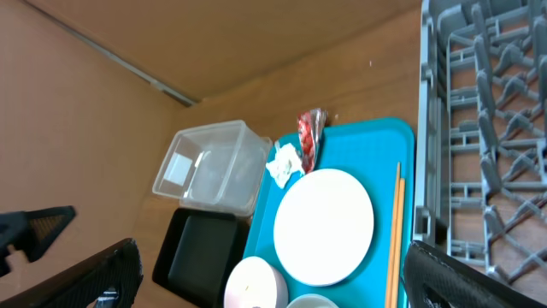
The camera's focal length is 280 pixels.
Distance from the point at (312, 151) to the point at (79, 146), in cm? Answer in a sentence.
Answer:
The distance separating the point at (79, 146) and the point at (312, 151) is roughly 78cm.
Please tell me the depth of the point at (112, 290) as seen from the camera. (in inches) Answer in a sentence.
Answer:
Seen from the camera, the point at (112, 290) lies at a depth of 3in.
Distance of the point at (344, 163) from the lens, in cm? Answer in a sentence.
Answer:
The estimated depth of the point at (344, 163) from the camera is 49cm.
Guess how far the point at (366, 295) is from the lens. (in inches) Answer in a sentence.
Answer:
From where the picture was taken, the point at (366, 295) is about 15in away.
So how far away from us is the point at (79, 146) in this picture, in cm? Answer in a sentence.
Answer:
The point at (79, 146) lies at roughly 88cm from the camera.
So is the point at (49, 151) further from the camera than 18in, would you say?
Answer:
Yep
